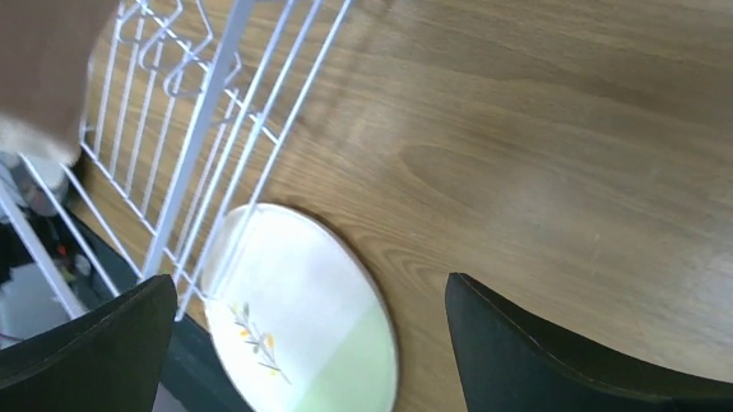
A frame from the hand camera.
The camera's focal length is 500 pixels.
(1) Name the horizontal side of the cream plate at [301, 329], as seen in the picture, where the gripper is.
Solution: right
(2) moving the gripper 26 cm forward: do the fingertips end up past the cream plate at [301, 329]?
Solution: yes
